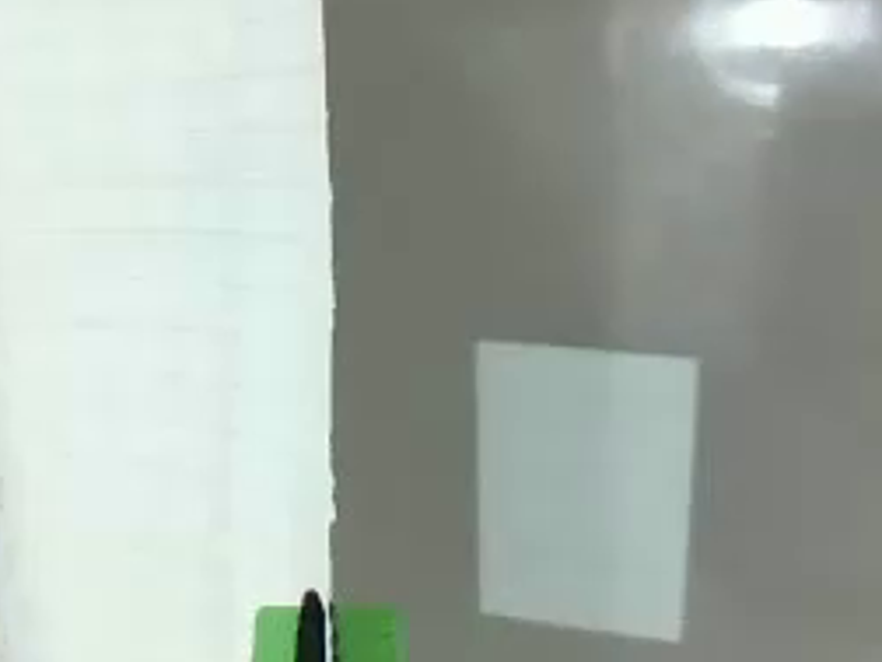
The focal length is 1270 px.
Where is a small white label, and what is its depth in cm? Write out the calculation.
Position in the image: (589, 485)
Edges: (476, 485), (693, 498)
Apparent size = sqrt((693 - 476)^2 + (498 - 485)^2) = 217 px
Real size ≈ 3.6 cm
Distance = focal length * real size / apparent size = 1270 * 3.6 / 217 = 21.1 cm
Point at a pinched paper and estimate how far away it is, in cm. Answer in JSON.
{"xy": [152, 380], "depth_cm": 21.0}
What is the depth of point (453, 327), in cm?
20.1
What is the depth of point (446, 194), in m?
0.19
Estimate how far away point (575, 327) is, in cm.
19.2
